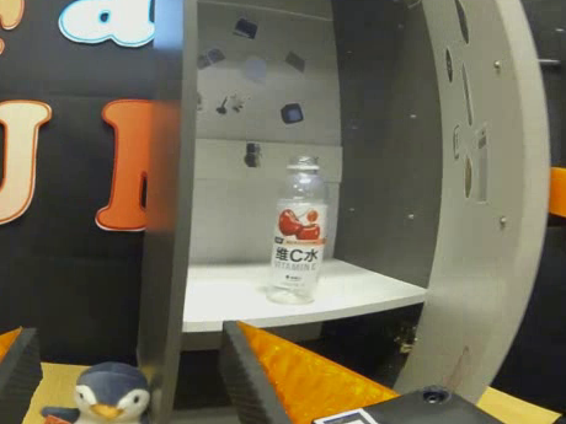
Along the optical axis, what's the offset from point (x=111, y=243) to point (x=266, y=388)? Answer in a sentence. My estimate is -665 mm.
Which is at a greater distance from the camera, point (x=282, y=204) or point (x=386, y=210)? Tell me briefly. Probably point (x=386, y=210).
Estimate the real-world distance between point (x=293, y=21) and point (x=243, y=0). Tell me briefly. About 113 mm, straight-line.
